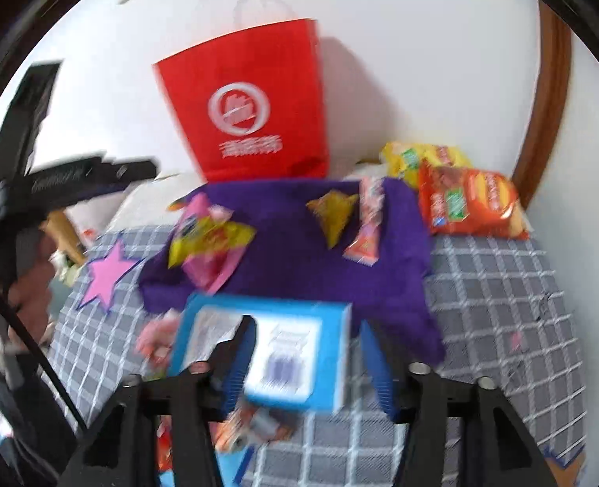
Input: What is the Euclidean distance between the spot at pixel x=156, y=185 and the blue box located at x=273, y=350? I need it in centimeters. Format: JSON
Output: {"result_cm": 52.2}
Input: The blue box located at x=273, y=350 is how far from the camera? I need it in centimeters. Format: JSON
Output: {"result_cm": 17.6}
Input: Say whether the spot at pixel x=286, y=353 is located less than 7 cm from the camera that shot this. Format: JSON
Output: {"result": false}
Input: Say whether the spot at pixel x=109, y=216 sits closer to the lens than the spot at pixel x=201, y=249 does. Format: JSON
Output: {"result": false}
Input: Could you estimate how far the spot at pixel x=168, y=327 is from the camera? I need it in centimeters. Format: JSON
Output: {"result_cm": 21.9}
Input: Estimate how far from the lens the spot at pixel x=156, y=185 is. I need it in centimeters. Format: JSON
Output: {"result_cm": 50.8}
